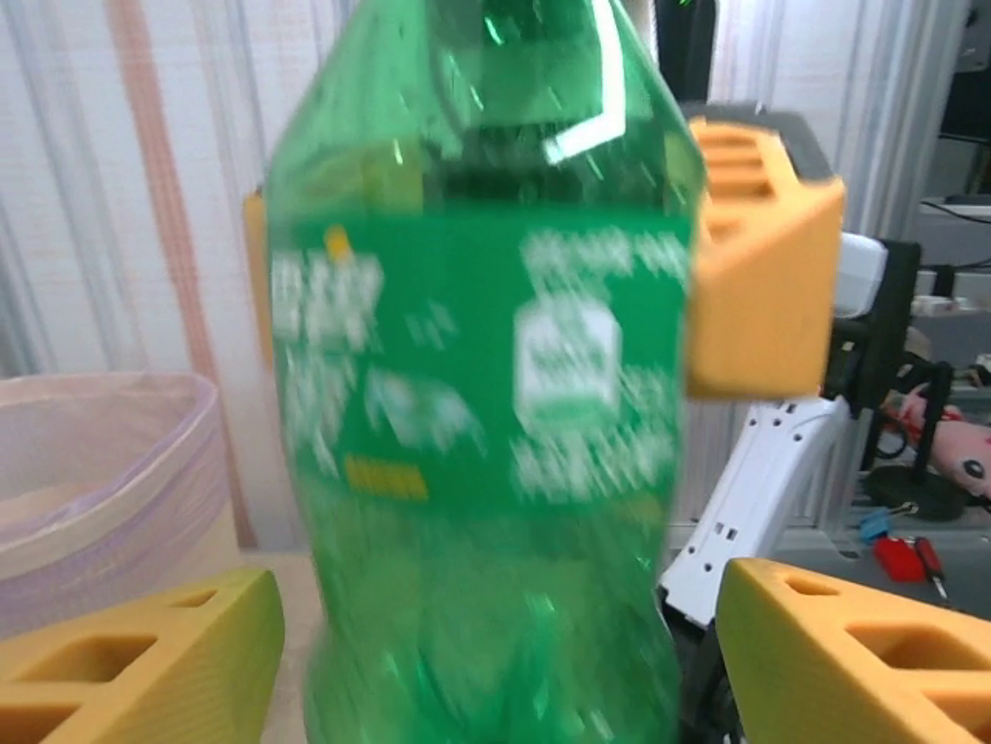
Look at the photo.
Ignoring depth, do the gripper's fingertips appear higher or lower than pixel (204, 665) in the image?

higher

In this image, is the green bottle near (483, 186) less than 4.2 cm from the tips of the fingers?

no

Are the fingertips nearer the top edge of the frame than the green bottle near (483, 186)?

no

